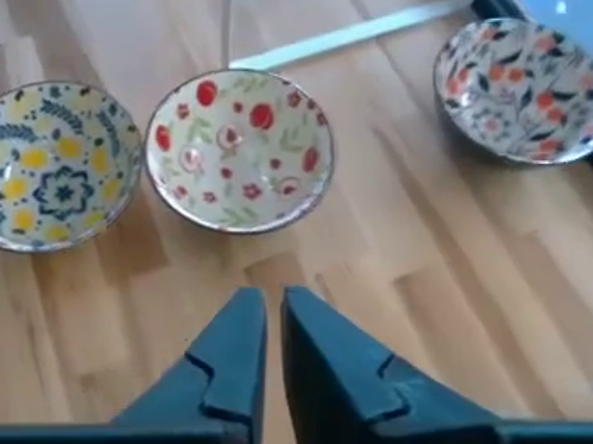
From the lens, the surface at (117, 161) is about 0.365 m away.
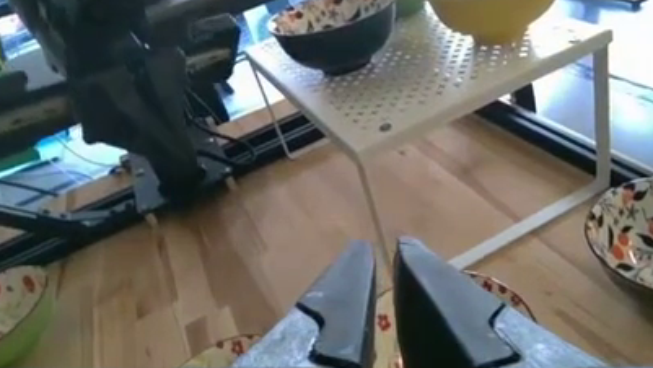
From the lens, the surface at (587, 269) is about 0.421 m away.
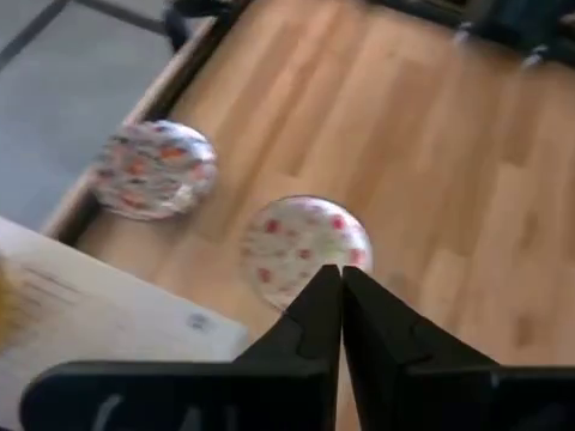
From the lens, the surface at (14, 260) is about 0.260 m away.
